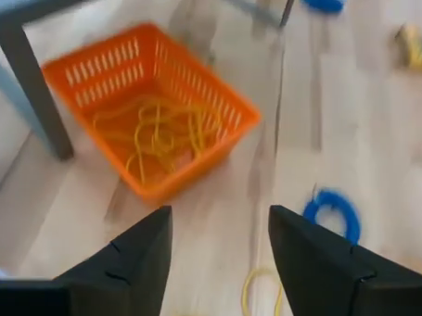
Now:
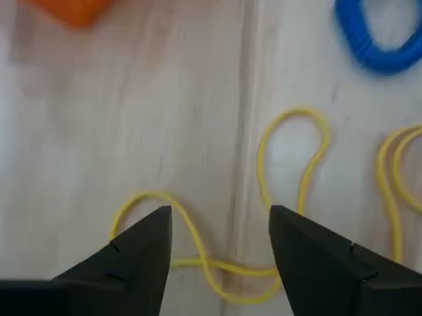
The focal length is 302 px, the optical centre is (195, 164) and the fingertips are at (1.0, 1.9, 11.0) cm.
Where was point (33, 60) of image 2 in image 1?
[120, 223]
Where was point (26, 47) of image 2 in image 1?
[117, 215]
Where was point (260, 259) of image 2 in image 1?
out of view
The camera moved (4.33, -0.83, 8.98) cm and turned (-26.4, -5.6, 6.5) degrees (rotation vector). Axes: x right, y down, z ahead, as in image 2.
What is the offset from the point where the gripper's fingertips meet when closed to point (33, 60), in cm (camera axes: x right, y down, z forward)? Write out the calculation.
In image 1: (120, 223)
Lens distortion: small
Without the rotation = (120, 223) rotated by (26.4, 5.6, -6.5) degrees = (149, 88)
Parallax in x = 149 - 33 = 116 px
Pixels from centre = 149 - 195 = -46 px
Depth = (focal length · move right - pixels from centre · move ahead) / parallax = (302 · 4.33 - (-46) · 8.98) / 116 = (1307.66 - (-413.08)) / 116 = 1720.74 / 116 = 14.8 cm
Right of the camera = (x - centre x) · depth / focal length = (33 - 195) · 14.8 / 302 = -7.9 cm
Down from the camera = (y - centre y) · depth / focal length = (60 - 164) · 14.8 / 302 = -5.1 cm
Offset = (right, down, depth) - fingertips = (-7.9, -5.1, 14.8) - (1.0, 1.9, 11.0) = (-8.9, -7.0, 3.8) cm
Would the fingertips close on that exact spot? no
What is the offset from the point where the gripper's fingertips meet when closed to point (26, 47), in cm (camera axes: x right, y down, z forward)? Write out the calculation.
In image 1: (117, 215)
Lens distortion: small
Without the rotation = (117, 215) rotated by (26.4, 5.6, -6.5) degrees = (145, 80)
Parallax in x = 145 - 26 = 119 px
Pixels from centre = 145 - 195 = -50 px
Depth = (focal length · move right - pixels from centre · move ahead) / parallax = (302 · 4.33 - (-50) · 8.98) / 119 = (1307.66 - (-449)) / 119 = 1756.66 / 119 = 14.8 cm
Right of the camera = (x - centre x) · depth / focal length = (26 - 195) · 14.8 / 302 = -8.3 cm
Down from the camera = (y - centre y) · depth / focal length = (47 - 164) · 14.8 / 302 = -5.7 cm
Offset = (right, down, depth) - fingertips = (-8.3, -5.7, 14.8) - (1.0, 1.9, 11.0) = (-9.3, -7.6, 3.8) cm
Would the fingertips close on that exact spot? no
